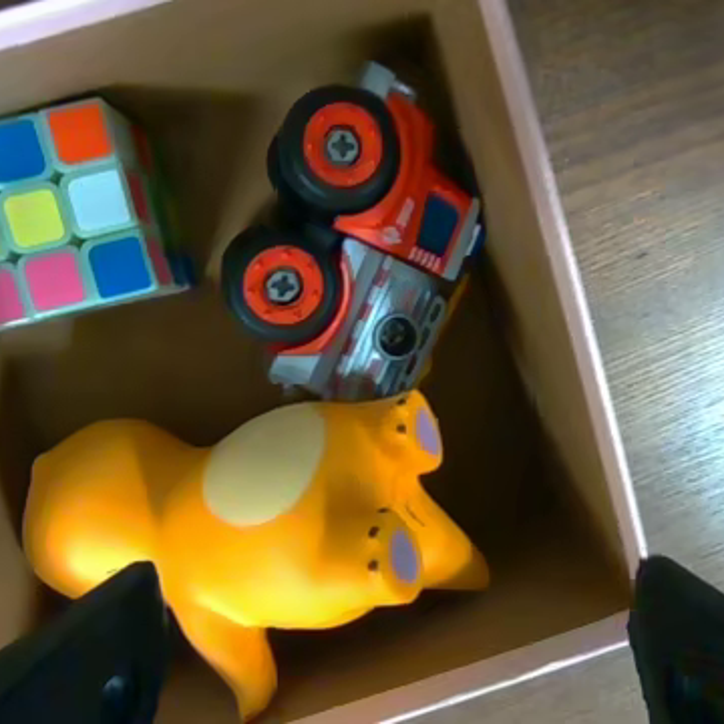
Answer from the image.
[request] Q: in the end effector's frame, how should the end effector translate to align with the container @ (586, 363)? Roughly is fine. Say it as you would aloud.
[reply] Right five centimetres and up zero centimetres
